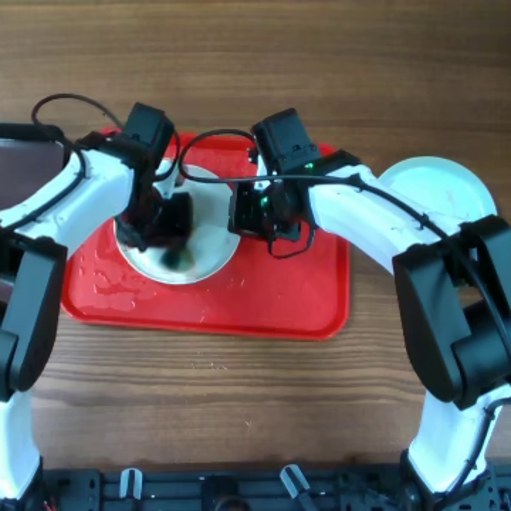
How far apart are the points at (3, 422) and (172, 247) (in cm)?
35.0
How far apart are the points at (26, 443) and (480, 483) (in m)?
0.47
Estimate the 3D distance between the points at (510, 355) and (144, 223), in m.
0.44
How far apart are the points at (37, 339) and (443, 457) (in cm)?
39.9
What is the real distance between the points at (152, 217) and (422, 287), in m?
0.39
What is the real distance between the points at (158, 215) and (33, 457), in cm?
31.5
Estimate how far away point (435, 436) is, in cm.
61.5
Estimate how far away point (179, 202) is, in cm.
83.8
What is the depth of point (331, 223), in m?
0.65
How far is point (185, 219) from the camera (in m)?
0.83
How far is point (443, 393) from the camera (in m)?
0.51
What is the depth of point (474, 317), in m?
0.50
